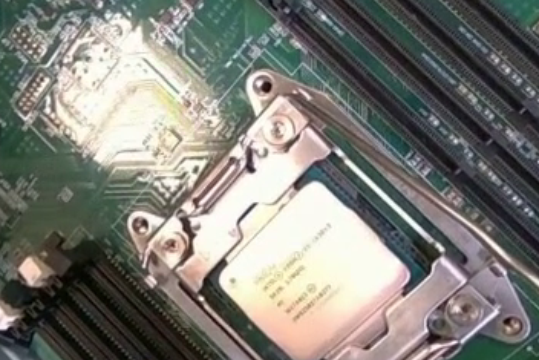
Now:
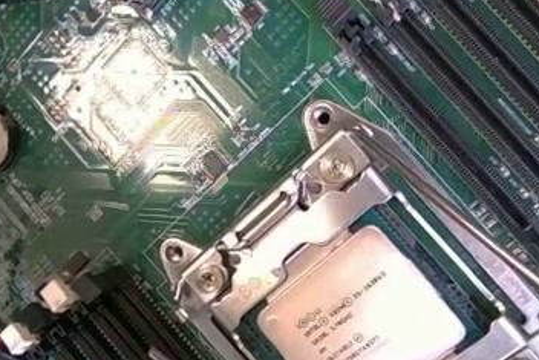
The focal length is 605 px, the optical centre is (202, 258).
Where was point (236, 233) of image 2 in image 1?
[193, 200]
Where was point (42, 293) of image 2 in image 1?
[20, 270]
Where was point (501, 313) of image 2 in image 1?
[441, 253]
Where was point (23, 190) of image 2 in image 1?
[0, 179]
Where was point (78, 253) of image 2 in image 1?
[54, 233]
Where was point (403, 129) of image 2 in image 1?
[338, 90]
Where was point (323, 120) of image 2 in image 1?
[266, 88]
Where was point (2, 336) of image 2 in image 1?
out of view
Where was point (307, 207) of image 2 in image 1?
[254, 170]
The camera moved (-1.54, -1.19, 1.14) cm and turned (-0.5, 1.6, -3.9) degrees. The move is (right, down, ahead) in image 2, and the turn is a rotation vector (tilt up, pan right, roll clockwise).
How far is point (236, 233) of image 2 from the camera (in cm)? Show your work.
Same point in image 1: (193, 200)
Lens distortion: small
Corrected for the turn = (193, 200) rotated by (0.5, -1.6, 3.9) degrees = (180, 194)
Shift in x = 180 − 236 = -56 px
Pixels from centre = 180 − 202 = -22 px
Depth = (focal length × move right − pixels from centre × move ahead) ÷ shift = (605 × (-1.54) − (-22) × 1.14) ÷ (-56) = (-931.7 − (-25.08)) ÷ (-56) = -906.62 ÷ (-56) = 16.2 cm
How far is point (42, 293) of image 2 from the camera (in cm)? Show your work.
Same point in image 1: (20, 270)
Lens distortion: small
Corrected for the turn = (20, 270) rotated by (0.5, -1.6, 3.9) degrees = (1, 252)
Shift in x = 1 − 42 = -41 px
Pixels from centre = 1 − 202 = -201 px
Depth = (focal length × move right − pixels from centre × move ahead) ÷ shift = (605 × (-1.54) − (-201) × 1.14) ÷ (-41) = (-931.7 − (-229.14)) ÷ (-41) = -702.56 ÷ (-41) = 17.1 cm
